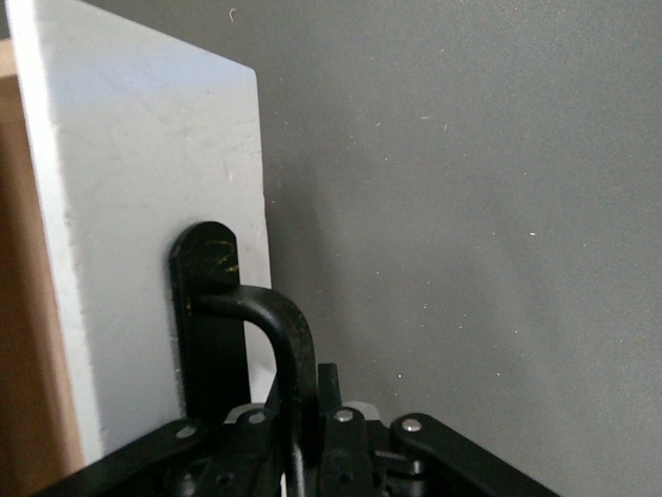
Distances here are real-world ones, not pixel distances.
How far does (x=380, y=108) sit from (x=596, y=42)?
4.72 inches

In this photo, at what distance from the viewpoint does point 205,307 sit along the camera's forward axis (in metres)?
0.12

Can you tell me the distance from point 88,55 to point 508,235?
0.23 metres

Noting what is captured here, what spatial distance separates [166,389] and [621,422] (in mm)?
272

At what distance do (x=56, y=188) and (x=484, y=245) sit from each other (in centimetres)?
22.7

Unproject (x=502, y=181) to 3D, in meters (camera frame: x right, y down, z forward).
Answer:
(0.102, -0.040, 0.241)

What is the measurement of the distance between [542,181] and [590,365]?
0.384ft

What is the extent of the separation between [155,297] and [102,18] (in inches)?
2.62

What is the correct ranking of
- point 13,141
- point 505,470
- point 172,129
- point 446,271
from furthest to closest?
point 446,271, point 13,141, point 172,129, point 505,470

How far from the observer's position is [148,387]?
0.342 ft

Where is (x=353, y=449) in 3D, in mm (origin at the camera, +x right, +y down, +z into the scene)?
(5, 48, 96)

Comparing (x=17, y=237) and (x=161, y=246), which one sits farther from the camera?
(x=17, y=237)

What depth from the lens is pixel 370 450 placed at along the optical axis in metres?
0.10

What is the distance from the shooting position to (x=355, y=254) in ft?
0.92

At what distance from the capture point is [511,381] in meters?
0.26

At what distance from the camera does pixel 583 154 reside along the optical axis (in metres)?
0.23

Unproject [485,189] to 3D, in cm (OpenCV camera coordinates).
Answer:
(9.4, -3.6, 24.5)

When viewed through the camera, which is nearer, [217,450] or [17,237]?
[217,450]

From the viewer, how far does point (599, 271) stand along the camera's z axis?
0.768ft

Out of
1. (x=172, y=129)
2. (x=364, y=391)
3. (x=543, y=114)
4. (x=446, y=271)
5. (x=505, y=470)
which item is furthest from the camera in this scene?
(x=364, y=391)

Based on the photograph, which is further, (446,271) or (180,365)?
(446,271)

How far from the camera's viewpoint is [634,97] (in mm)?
213

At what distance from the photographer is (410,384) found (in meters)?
0.29
